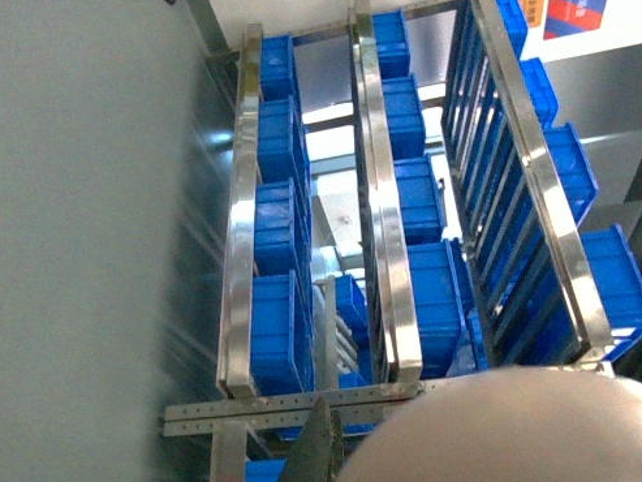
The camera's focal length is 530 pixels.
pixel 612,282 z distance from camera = 5.4 ft
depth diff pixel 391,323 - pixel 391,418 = 5.3 ft
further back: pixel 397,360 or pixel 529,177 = Pixel 529,177
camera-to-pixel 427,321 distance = 5.7 ft
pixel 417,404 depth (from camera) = 0.3 ft
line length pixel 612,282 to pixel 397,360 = 2.4 ft
